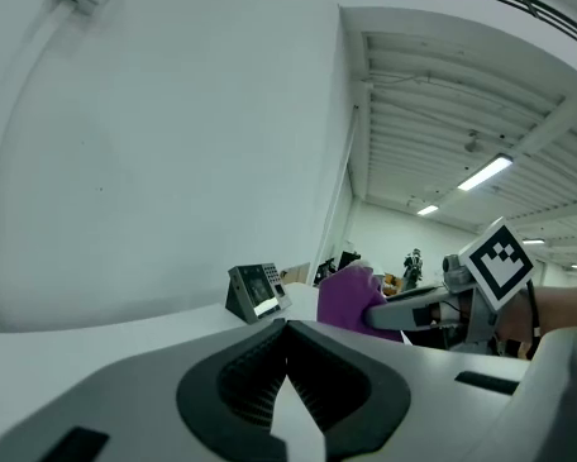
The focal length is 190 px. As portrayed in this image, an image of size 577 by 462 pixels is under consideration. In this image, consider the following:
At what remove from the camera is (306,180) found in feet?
3.531

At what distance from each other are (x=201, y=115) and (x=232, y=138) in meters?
0.116

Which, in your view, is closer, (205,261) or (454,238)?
(205,261)

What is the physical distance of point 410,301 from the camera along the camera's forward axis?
0.613 ft

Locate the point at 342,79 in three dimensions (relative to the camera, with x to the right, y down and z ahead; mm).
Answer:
(417, -1159, 1210)

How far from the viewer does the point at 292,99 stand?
0.688 metres

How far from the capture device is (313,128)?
95.5cm

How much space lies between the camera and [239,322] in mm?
379

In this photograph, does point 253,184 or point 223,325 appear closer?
point 223,325

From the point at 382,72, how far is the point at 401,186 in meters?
3.364

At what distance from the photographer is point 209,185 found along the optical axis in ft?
1.485

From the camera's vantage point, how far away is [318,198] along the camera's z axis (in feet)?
4.581

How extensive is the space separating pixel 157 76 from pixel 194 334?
1.547 ft

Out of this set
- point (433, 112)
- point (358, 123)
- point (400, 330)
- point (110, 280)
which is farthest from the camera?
point (358, 123)

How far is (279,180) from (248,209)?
0.721 feet

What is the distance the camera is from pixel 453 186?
3153 mm

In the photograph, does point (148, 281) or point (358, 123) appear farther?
point (358, 123)

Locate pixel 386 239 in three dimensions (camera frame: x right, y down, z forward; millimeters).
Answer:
(2595, 233, 4754)

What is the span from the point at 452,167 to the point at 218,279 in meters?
3.786

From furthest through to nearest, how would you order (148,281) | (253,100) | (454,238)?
(454,238) → (253,100) → (148,281)

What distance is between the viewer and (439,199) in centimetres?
379.8

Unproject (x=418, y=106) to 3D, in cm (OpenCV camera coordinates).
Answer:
(147.5, -140.3, 171.0)

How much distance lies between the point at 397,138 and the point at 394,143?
0.573 feet
